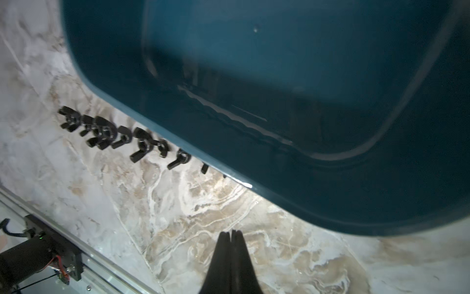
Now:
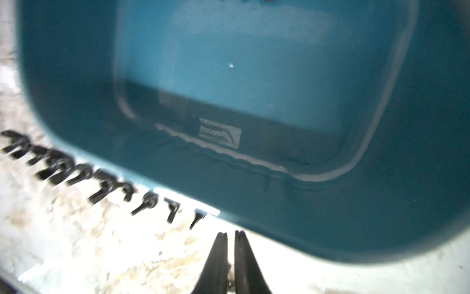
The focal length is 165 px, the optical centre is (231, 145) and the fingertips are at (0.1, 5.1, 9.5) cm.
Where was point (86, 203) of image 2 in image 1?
[129, 166]
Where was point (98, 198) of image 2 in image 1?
[137, 156]
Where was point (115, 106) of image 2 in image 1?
[141, 65]
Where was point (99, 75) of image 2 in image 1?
[129, 38]
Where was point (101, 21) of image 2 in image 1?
out of view
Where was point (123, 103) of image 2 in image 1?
[148, 63]
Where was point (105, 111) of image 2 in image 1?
[132, 68]
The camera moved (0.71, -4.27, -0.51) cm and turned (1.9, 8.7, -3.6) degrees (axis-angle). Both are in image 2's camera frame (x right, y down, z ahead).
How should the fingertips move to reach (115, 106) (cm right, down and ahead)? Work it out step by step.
In image 1: (141, 65)
Lens distortion: small
Without the rotation = (141, 65) rotated by (-1.9, -8.7, 3.6) degrees = (113, 57)
Parallax in y = 57 - 106 = -49 px
Pixels from centre = 57 - 145 = -88 px
Depth = (focal length * move down - pixels from centre * move ahead) / parallax = (165 * (-4.27) - (-88) * (-0.51)) / (-49) = (-704.55 - 44.88) / (-49) = -749.43 / (-49) = 15.3 cm
Right of the camera ≈ -10.8 cm
Down from the camera ≈ -3.4 cm
From the fingertips = (right, down, depth) - fingertips = (-10.8, -3.4, 15.3) - (0.1, 5.1, 9.5) = (-10.9, -8.5, 5.8) cm
Between the fingers? no
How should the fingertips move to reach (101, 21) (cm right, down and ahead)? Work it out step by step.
In image 1: out of view, so can't triangulate
Depth by eye ≈ 13.3 cm
Right of the camera ≈ -10.5 cm
Down from the camera ≈ -9.4 cm
From the fingertips = (right, down, depth) - fingertips = (-10.5, -9.4, 13.3) - (0.1, 5.1, 9.5) = (-10.6, -14.5, 3.8) cm
Between the fingers? no
